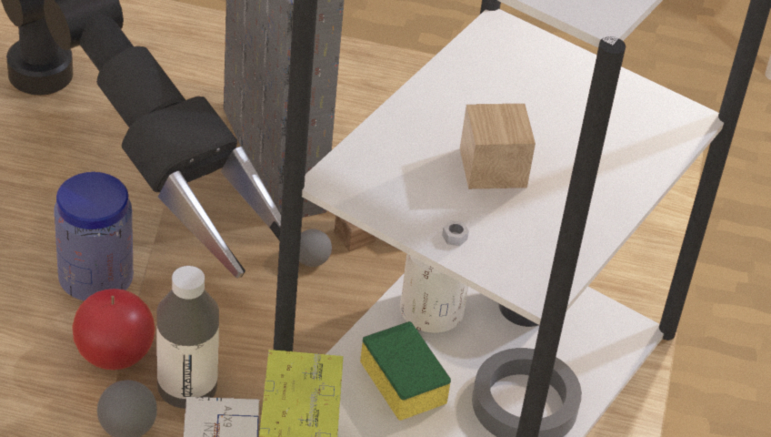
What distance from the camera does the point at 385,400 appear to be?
5.839 ft

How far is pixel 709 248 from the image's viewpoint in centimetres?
296.1

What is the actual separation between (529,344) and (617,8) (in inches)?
24.32

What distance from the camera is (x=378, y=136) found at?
162.1cm

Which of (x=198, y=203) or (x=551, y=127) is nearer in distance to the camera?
(x=551, y=127)

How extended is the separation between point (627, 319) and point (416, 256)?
0.43m

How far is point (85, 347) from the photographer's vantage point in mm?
1753

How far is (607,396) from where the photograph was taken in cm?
181.1

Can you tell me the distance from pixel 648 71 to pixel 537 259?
1805 millimetres

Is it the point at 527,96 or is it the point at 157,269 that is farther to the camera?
the point at 157,269

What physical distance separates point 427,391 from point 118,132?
518 mm

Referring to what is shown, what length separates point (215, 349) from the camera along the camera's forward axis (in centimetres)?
173.1

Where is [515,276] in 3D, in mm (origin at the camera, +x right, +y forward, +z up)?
(108, 1511, -48)

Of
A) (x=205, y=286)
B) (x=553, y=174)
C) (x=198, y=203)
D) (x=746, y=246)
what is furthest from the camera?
(x=746, y=246)

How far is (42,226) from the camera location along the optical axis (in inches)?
75.86

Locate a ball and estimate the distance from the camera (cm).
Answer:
(315, 248), 188.8 cm

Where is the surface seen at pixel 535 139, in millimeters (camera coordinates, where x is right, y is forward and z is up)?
(135, 1635, 71)

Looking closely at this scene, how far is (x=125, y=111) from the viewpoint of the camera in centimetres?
180.8
